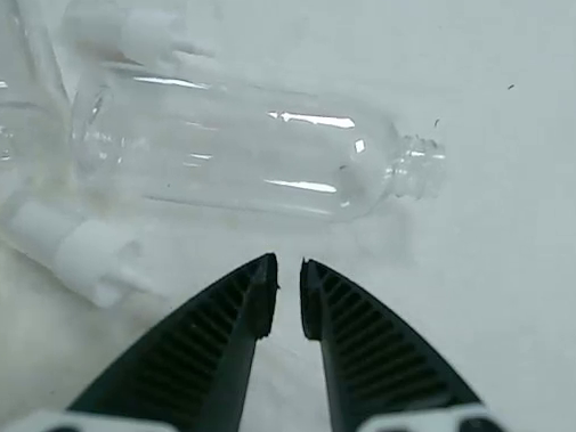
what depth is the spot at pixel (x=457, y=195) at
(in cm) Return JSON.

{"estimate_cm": 19.9}

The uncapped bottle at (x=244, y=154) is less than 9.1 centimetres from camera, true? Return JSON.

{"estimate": false}

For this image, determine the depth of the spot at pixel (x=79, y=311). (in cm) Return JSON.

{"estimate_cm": 17.7}

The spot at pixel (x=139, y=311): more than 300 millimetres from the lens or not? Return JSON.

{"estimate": false}

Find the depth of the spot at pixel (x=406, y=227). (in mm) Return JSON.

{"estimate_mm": 194}

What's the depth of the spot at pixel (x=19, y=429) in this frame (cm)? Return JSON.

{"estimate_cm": 7.7}

